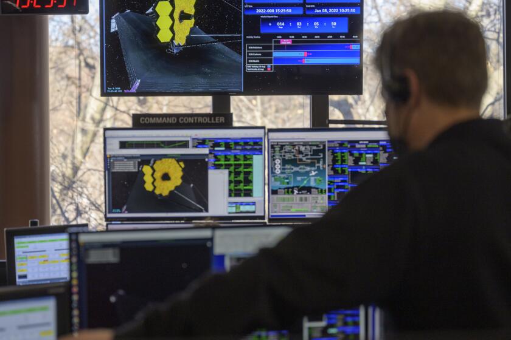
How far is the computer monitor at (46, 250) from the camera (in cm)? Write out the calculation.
Endpoints: (4, 230), (87, 230)
Actual size ≈ 25.8 cm
Size in pixels = 87 - 4 = 83 px
Focal length ≈ 1820 px
Distance = focal length · actual size / size in pixels = 1820 · 25.8 / 83 = 565.7 cm
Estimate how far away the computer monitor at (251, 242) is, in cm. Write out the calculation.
Endpoints: (213, 233), (292, 229)
Actual size ≈ 22.7 cm
Size in pixels = √((292 - 213)² + (233 - 229)²) = 79 px
Distance = focal length · actual size / size in pixels = 1820 · 22.7 / 79 = 523.0 cm
